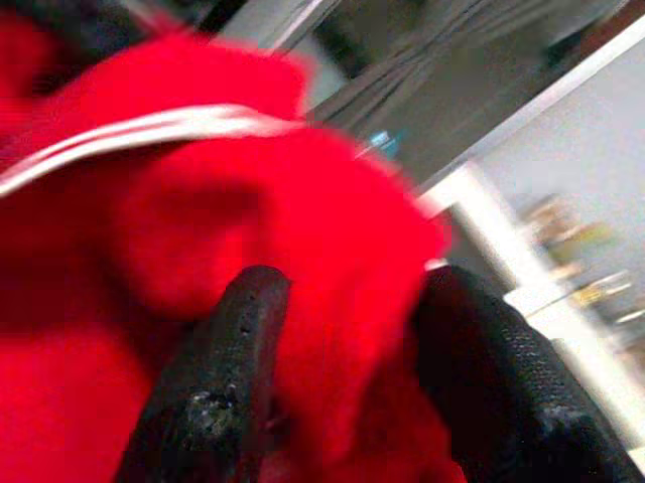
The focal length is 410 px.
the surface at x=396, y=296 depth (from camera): 9.0 cm.
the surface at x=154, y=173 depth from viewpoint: 10.5 cm.
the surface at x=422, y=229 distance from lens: 10.0 cm.
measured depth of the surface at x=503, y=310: 7.5 cm.
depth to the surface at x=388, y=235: 9.6 cm.
